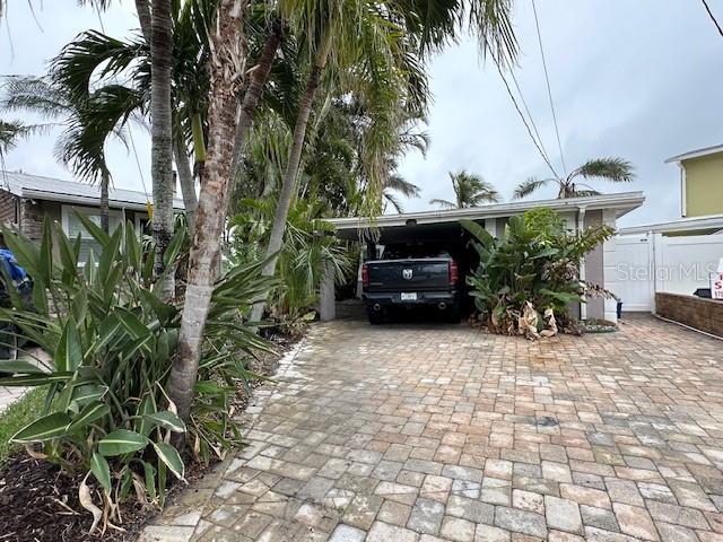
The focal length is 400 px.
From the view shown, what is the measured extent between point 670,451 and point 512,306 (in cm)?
483

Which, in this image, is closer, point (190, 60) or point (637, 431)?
point (637, 431)

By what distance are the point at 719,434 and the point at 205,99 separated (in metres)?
5.48

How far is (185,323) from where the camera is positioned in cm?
243

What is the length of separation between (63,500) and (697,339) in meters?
8.52

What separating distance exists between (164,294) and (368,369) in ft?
9.20

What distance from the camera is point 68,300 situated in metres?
2.25

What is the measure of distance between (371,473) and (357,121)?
14195 millimetres

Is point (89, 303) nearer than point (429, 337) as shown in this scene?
Yes

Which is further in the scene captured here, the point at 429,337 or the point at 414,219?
the point at 414,219

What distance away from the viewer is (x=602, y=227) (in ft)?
22.0

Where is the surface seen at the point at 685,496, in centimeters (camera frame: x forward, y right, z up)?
(223, 182, -127)

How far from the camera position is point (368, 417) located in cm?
352

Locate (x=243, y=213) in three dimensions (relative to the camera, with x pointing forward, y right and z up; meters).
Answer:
(7.38, -2.20, 1.06)

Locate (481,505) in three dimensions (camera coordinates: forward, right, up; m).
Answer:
(2.19, 0.67, -1.30)

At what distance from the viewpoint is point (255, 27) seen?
419 centimetres

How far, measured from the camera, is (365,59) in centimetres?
432

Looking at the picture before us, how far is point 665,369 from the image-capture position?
4805 millimetres

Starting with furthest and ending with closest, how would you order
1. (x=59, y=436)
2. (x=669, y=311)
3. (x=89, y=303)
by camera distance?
(x=669, y=311) > (x=89, y=303) > (x=59, y=436)

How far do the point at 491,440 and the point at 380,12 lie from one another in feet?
14.6

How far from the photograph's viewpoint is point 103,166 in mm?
4809

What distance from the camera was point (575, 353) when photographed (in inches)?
225

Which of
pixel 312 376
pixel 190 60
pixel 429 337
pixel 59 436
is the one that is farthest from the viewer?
pixel 429 337
